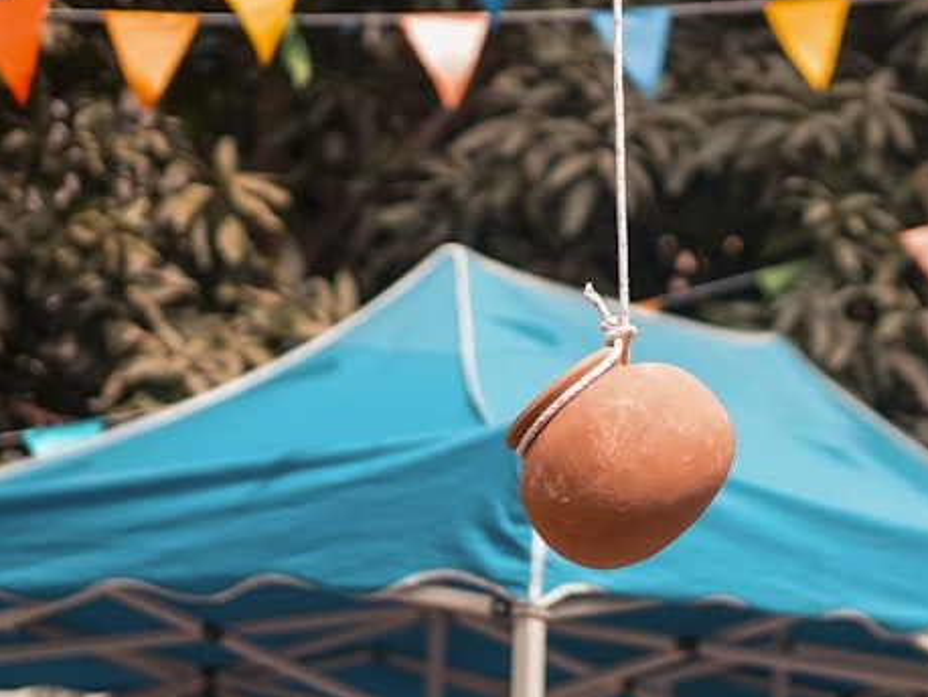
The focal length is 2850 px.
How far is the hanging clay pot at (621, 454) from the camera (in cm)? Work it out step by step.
Edges: (530, 525), (723, 405)
Real size ≈ 28.1 cm
Size in the image = √((723 − 530)² + (525 − 405)²) = 227 px
Distance = focal length × real size / size in the image = 2850 × 28.1 / 227 = 352.8 cm
